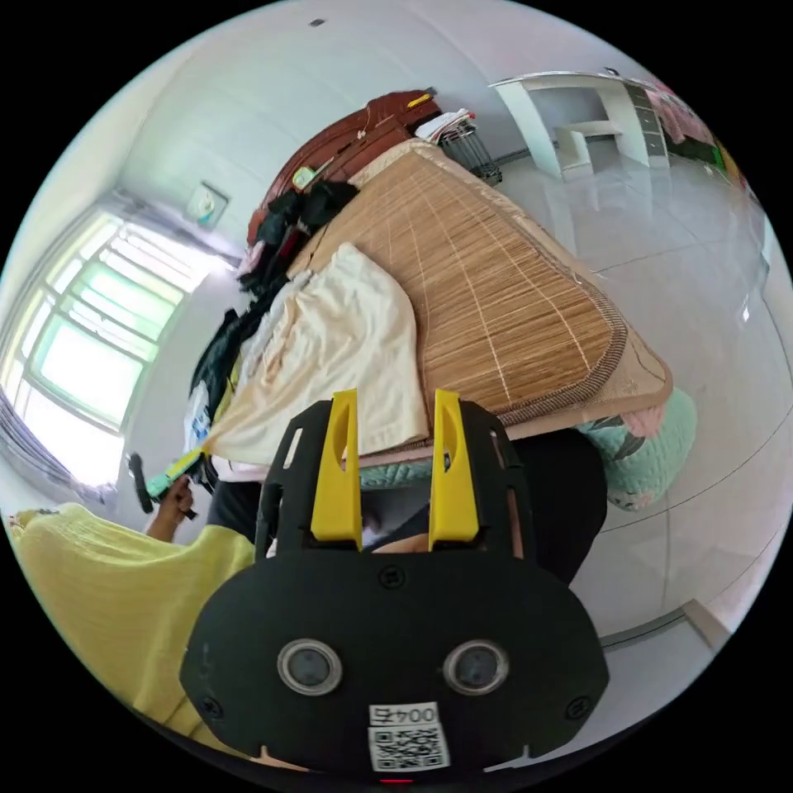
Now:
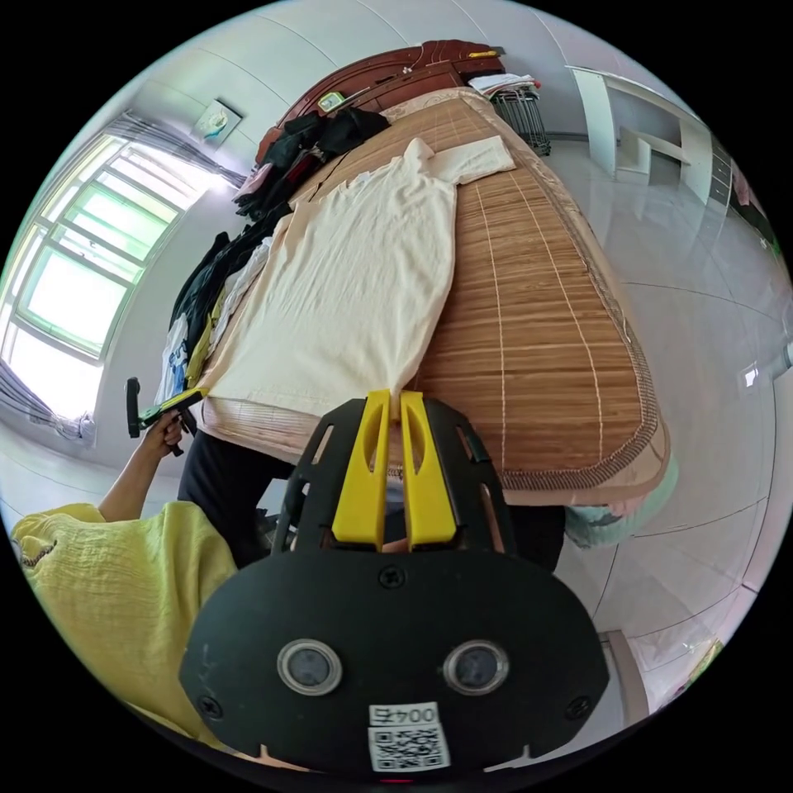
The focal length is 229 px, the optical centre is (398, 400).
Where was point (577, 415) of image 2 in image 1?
[556, 344]
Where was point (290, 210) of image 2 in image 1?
[289, 280]
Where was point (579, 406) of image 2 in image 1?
[555, 337]
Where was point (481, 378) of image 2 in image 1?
[472, 345]
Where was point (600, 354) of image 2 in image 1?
[561, 299]
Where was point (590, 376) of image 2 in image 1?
[556, 315]
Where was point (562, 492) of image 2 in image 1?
[568, 412]
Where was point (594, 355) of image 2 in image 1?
[555, 302]
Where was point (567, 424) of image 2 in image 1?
[550, 352]
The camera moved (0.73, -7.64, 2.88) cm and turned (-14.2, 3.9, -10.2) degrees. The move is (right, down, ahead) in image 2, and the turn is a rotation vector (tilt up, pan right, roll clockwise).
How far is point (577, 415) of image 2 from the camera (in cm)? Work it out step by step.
Match in image 1: (556, 344)
Lens distortion: too large to triangulate
Estimated depth ≈ 13.4 cm
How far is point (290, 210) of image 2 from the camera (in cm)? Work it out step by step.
Match in image 1: (289, 280)
Lens distortion: too large to triangulate
Estimated depth ≈ 76.4 cm
